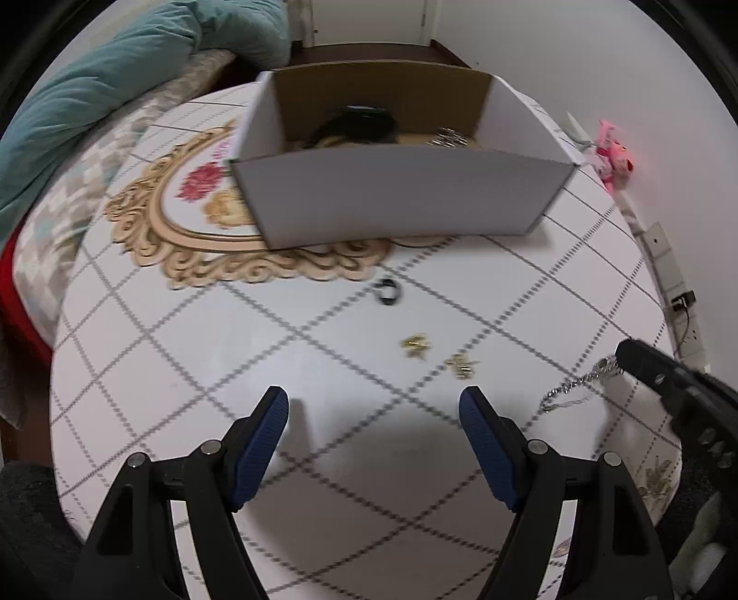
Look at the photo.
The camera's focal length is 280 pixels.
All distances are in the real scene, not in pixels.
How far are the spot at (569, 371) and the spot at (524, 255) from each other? ~0.08 m
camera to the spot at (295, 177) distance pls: The camera is 0.11 m from the spot at (295, 177).
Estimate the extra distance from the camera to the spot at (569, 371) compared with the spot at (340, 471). That's about 0.02 m.
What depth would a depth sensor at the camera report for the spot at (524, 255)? Close to 0.17 m.
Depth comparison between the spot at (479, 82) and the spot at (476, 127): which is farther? The spot at (476, 127), I'd say.
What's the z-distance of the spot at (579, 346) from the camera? Estimated at 0.15 m.
